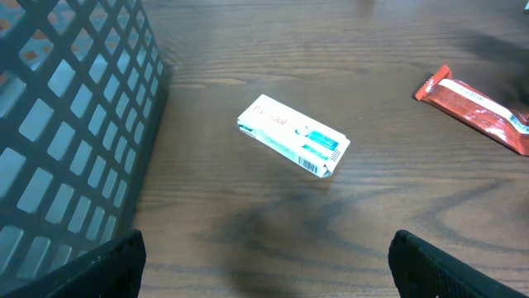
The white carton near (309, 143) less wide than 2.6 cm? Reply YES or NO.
NO

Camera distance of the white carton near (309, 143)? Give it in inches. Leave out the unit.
11.9

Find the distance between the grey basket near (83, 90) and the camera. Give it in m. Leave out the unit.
0.203

